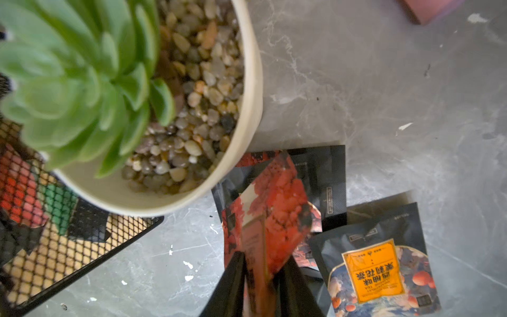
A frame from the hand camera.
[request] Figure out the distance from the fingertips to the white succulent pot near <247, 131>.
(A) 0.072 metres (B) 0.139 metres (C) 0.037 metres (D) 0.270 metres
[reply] A
